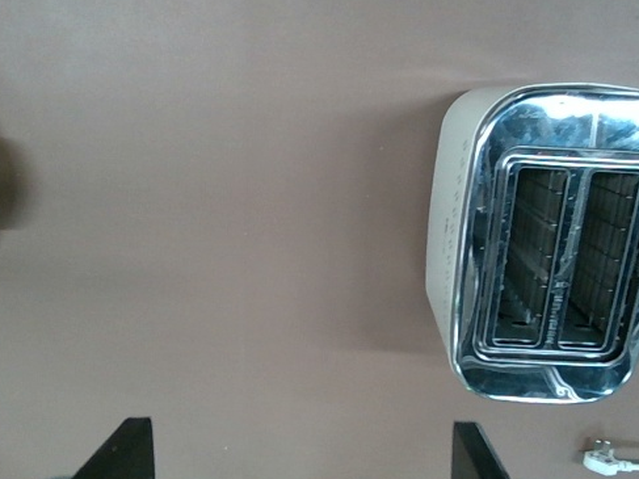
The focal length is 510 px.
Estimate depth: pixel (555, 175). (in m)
0.370 meters

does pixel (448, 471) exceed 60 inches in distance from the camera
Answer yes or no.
No

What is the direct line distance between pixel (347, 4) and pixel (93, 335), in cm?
46.9 centimeters

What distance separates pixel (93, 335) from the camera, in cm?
61.3 centimeters

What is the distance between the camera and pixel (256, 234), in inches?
22.3 inches

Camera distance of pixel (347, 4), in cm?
49.5 centimeters

